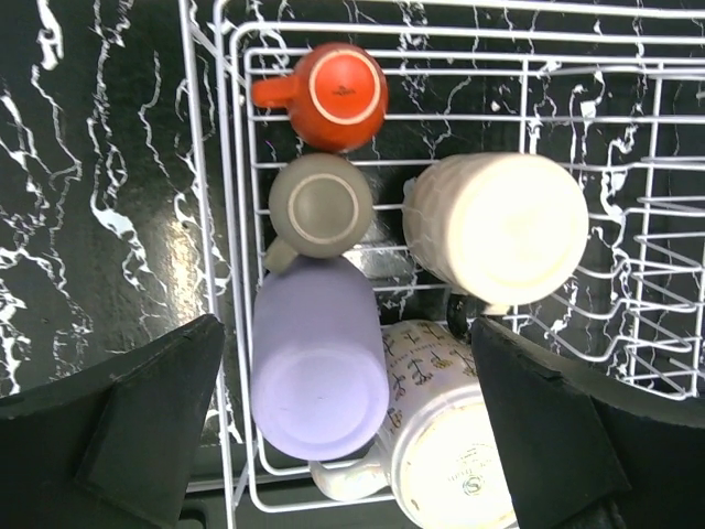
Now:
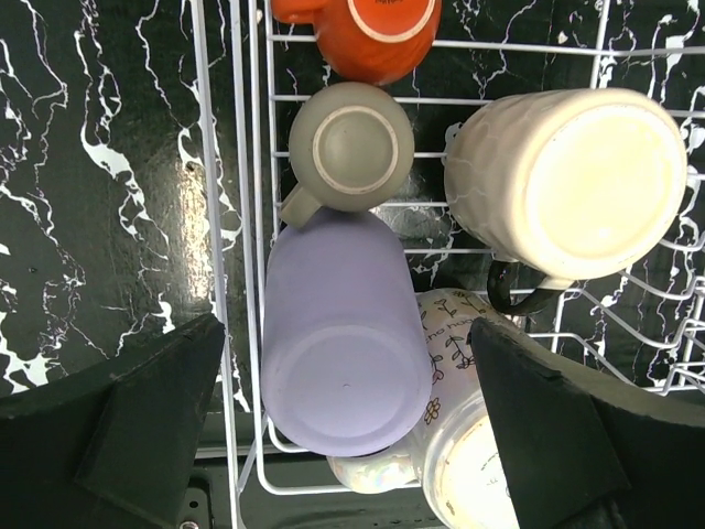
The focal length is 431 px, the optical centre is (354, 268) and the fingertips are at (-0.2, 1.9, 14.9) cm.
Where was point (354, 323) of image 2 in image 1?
[324, 347]
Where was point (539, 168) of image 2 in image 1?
[469, 217]
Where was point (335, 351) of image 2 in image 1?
[310, 370]
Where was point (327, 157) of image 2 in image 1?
[300, 214]
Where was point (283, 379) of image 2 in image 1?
[269, 397]
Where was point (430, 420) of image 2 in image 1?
[394, 429]
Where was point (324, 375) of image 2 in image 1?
[302, 391]
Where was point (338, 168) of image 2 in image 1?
[310, 222]
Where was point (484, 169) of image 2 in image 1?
[430, 218]
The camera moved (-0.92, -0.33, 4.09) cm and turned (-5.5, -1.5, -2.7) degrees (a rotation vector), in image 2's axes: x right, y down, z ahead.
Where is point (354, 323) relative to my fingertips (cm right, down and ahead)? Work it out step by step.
In image 1: (324, 347)
Lens distortion: small
With the camera's turn undone = (324, 347) rotated by (5.5, 1.5, 2.7) degrees = (333, 304)
Shift in x = 333 − 354 = -21 px
Pixels from centre = 333 − 354 = -21 px
Depth = (focal length × move right − pixels from centre × move ahead) / shift = (431 × (-0.92) − (-21) × 4.09) / (-21) = (-396.52 − (-85.89)) / (-21) = -310.63 / (-21) = 14.8 cm
Right of the camera = (x − centre x) × depth / focal length = (354 − 354) × 14.8 / 431 = 0.0 cm
Down from the camera = (y − centre y) × depth / focal length = (323 − 268) × 14.8 / 431 = 1.9 cm
From the fingertips = (right, down, depth) − fingertips = (0.0, 1.9, 14.8) − (-0.2, 1.9, 14.9) = (0.2, 0.0, -0.1) cm
Between the fingers? yes
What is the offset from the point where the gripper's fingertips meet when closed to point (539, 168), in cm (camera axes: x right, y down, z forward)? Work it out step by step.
In image 1: (469, 217)
Lens distortion: small
With the camera's turn undone = (469, 217) rotated by (5.5, 1.5, 2.7) degrees = (486, 180)
Shift in x = 486 − 539 = -53 px
Pixels from centre = 486 − 354 = 132 px
Depth = (focal length × move right − pixels from centre × move ahead) / shift = (431 × (-0.92) − 132 × 4.09) / (-53) = (-396.52 − 539.88) / (-53) = -936.4 / (-53) = 17.7 cm
Right of the camera = (x − centre x) × depth / focal length = (539 − 354) × 17.7 / 431 = 7.6 cm
Down from the camera = (y − centre y) × depth / focal length = (168 − 268) × 17.7 / 431 = -4.1 cm
From the fingertips = (right, down, depth) − fingertips = (7.6, -4.1, 17.7) − (-0.2, 1.9, 14.9) = (7.8, -6.0, 2.8) cm
Between the fingers? no
